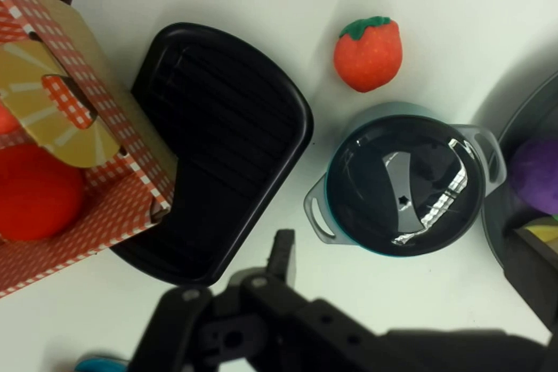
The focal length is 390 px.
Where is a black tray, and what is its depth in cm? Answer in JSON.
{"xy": [230, 107], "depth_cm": 36.4}
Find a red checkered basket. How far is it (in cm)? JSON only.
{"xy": [156, 184], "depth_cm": 27.1}
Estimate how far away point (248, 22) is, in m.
0.334
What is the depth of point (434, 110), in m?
0.347
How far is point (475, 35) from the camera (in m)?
0.320
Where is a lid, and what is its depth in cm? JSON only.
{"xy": [362, 186], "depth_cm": 28.6}
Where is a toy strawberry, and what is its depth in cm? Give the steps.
Position in the image: (368, 56)
Edges: (333, 61), (402, 48)
Span in the image = √((402 − 333)² + (61 − 48)²) = 70 px
True span ≈ 5.3 cm
Distance from the camera = focal length × true span ÷ span in the image = 390 × 5.3 ÷ 70 = 29.5 cm
